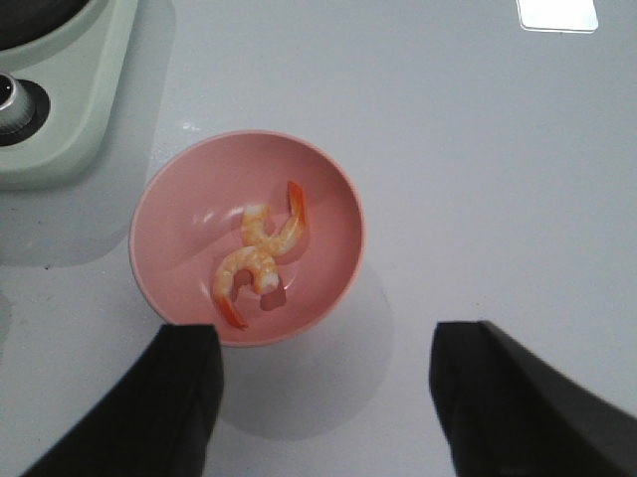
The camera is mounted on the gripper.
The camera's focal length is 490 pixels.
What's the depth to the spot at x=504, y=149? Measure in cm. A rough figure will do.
38 cm

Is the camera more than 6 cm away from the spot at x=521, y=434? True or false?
true

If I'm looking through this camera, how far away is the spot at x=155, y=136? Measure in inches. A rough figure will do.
15 in

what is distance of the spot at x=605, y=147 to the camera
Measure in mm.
379 mm

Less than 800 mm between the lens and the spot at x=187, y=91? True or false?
true

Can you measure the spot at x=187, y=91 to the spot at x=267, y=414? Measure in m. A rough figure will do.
0.25 m

